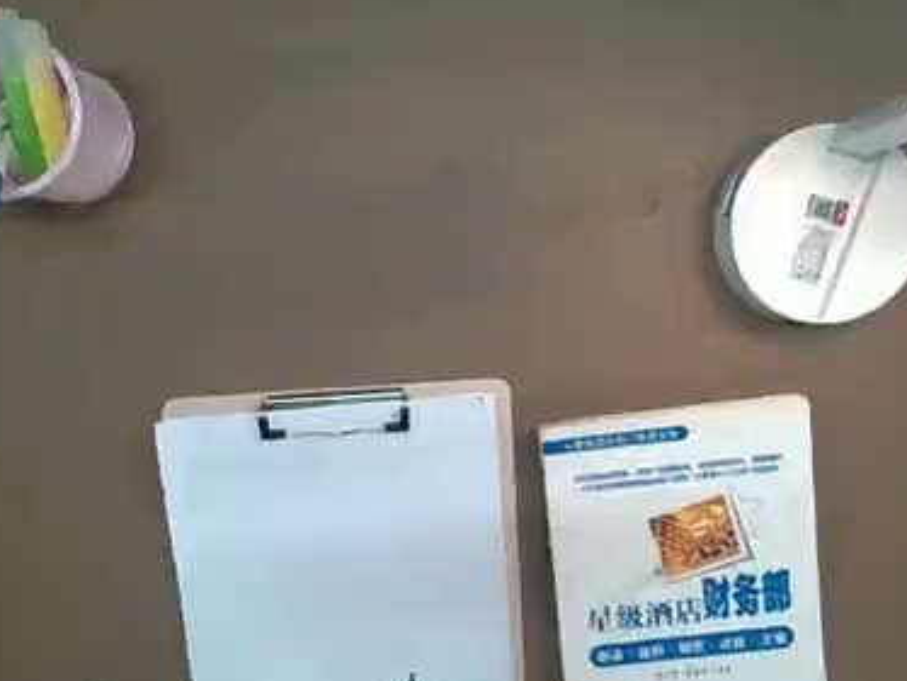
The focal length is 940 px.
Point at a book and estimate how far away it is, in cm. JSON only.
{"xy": [685, 505], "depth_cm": 59.7}
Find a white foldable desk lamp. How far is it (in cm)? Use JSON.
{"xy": [820, 224], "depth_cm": 54.9}
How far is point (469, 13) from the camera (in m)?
0.563
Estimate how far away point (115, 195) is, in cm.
58.3
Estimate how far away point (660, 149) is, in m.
0.575
